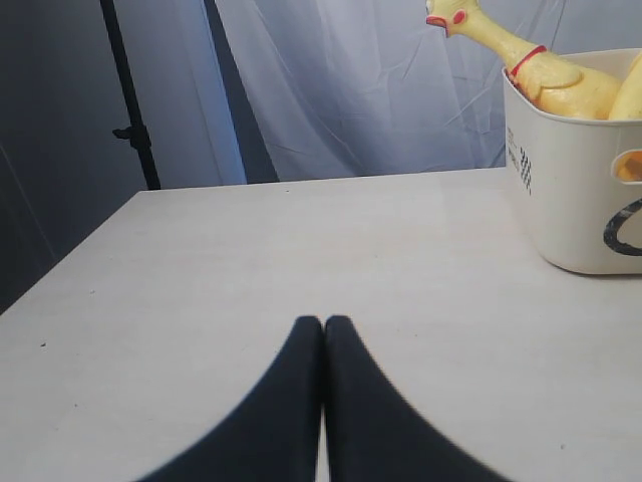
Length of the straight line joining the black stand pole at pixel (131, 95) and the spot at pixel (217, 29)?
approx 18.3 cm
Estimate the distance between the camera and the spot at pixel (217, 29).
85.0 cm, roughly.
How far from the camera would you say the spot at pixel (456, 110) is?
Maybe 79.2 cm.
